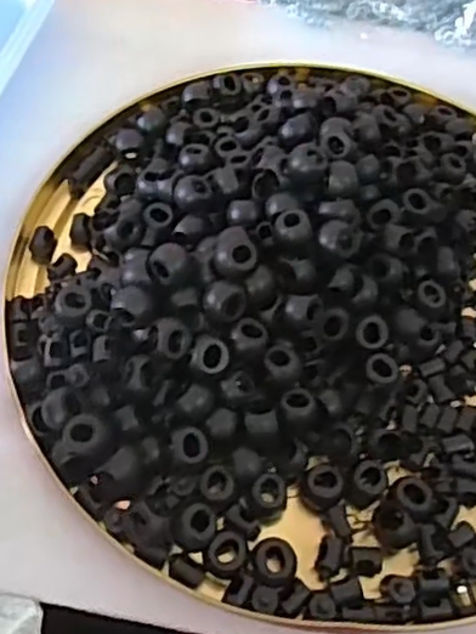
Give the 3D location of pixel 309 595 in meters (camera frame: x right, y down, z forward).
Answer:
(0.027, 0.103, 0.291)

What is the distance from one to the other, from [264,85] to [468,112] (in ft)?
0.39

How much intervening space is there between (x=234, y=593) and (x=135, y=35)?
323 mm

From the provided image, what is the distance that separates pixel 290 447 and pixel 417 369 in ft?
0.25

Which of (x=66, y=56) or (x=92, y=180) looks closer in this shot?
(x=92, y=180)

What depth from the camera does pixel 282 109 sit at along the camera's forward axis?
1.300ft

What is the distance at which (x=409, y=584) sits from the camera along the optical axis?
0.958 feet

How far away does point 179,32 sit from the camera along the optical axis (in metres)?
0.46

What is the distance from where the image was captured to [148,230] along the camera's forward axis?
1.172 feet

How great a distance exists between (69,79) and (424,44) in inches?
8.78

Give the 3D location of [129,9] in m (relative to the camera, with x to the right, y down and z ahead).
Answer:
(-0.067, -0.192, 0.452)

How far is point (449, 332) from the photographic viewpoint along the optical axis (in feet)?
1.16

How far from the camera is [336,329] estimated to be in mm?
329

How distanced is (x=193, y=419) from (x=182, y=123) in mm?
174

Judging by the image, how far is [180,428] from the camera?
11.85 inches

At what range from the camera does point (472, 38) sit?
0.47 metres

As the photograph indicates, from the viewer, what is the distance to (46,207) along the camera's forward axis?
0.38 metres

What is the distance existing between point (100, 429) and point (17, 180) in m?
0.17

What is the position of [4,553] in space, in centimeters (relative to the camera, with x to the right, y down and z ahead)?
(-9.3, 9.3, 30.7)
